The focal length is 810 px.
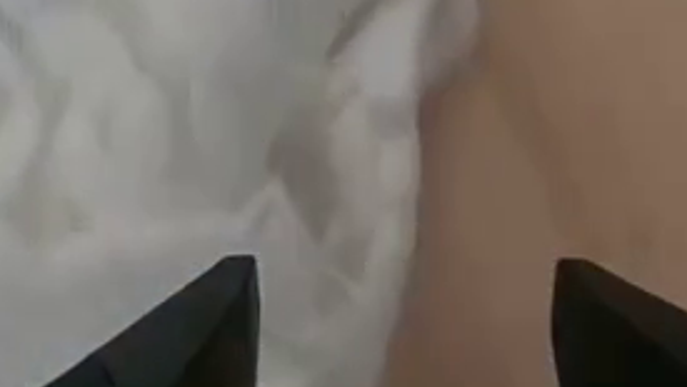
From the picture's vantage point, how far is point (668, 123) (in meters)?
0.161

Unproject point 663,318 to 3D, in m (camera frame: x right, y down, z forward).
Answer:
(0.034, 0.013, 0.086)

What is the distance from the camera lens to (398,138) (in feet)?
0.538

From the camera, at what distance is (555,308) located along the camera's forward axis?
4.17 inches

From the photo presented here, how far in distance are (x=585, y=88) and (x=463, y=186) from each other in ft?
0.107

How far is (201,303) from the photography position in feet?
0.293

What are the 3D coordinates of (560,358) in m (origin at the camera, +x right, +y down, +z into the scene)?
(0.027, 0.021, 0.103)

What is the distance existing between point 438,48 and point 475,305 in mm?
55

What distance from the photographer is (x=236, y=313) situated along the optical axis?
0.293ft

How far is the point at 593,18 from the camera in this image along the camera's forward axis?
17.0cm

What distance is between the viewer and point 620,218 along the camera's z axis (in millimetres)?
158

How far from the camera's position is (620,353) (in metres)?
0.085

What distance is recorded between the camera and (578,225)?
0.519 feet

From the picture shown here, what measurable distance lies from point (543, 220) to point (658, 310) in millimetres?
72

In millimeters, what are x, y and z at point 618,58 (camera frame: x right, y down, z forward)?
(57, -28, 167)
